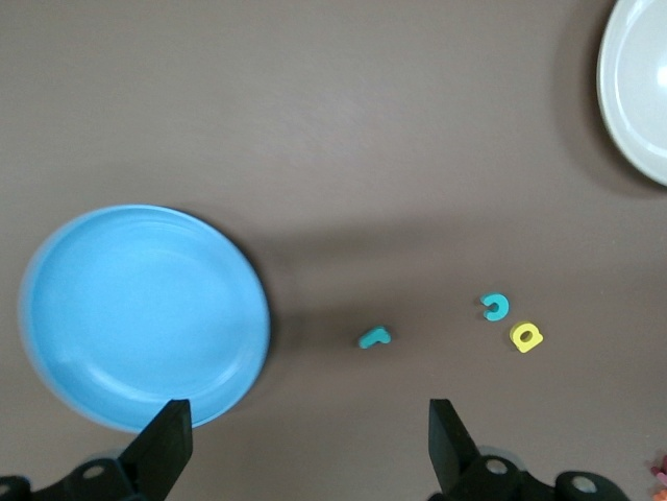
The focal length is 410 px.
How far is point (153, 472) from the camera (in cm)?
11.9
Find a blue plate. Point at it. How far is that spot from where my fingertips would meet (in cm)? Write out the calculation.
Where the fingertips would meet: pixel (311, 407), depth ≈ 16.4 cm
Blue plate: pixel (144, 308), depth ≈ 34.6 cm
Forward = object depth - fingertip depth = 34.6 - 16.4 = 18.2 cm
Right of the fingertips ≈ -15.5 cm
Down from the fingertips ≈ -1.6 cm
Total distance = sqrt(forward^2 + right^2 + down^2) = sqrt(18.2^2 + (-15.5)^2 + (-1.6)^2) = 24.0 cm
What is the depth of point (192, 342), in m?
0.354
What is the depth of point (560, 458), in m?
0.396
